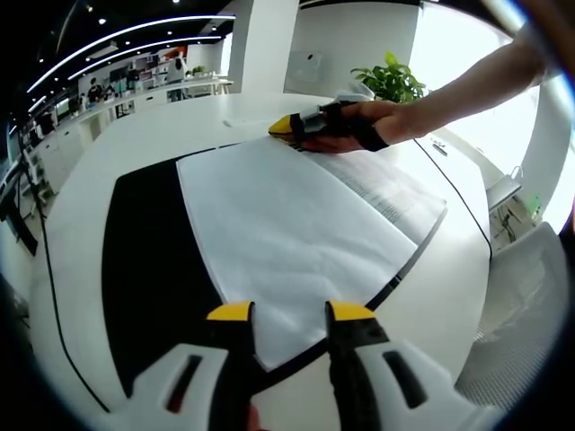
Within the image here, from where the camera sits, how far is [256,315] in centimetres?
11.6

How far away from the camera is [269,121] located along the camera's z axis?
1.457 ft

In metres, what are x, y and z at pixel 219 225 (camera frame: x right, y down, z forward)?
(-0.067, 0.010, 0.171)

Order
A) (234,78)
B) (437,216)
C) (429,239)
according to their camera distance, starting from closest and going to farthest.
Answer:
(429,239)
(437,216)
(234,78)

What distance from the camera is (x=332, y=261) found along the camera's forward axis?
0.511ft

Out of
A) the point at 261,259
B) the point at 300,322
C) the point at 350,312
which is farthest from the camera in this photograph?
the point at 261,259

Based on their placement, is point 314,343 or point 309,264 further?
point 309,264

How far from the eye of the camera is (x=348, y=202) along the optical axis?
214 millimetres

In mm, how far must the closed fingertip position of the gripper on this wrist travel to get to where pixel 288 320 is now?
14

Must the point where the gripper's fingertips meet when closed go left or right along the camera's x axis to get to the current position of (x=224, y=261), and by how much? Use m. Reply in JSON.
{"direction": "left", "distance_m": 0.057}

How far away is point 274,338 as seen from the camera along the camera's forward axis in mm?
106

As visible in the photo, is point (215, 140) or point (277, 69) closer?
point (215, 140)

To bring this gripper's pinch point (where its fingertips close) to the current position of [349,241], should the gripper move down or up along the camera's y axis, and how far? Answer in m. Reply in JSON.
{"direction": "up", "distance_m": 0.033}

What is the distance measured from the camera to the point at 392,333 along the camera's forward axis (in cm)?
11.3

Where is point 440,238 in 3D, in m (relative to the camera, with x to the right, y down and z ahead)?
(0.215, 0.033, 0.206)

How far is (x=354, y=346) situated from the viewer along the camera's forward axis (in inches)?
2.45

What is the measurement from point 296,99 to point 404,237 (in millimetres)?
891

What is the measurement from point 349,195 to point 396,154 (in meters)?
0.314

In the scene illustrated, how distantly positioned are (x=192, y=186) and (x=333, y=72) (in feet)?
10.192

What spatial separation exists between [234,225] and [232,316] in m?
0.099

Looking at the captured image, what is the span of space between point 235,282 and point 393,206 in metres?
0.207

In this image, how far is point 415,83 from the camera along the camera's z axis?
1.802 feet

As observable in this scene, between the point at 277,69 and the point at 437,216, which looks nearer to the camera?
the point at 437,216

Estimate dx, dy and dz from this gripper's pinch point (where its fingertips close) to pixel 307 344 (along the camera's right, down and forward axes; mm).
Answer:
(8, 27, -11)

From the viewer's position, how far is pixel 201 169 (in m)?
0.238

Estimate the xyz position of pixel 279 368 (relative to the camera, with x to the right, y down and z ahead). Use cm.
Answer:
(-0.6, 9.7, 9.1)

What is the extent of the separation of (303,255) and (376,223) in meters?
0.097
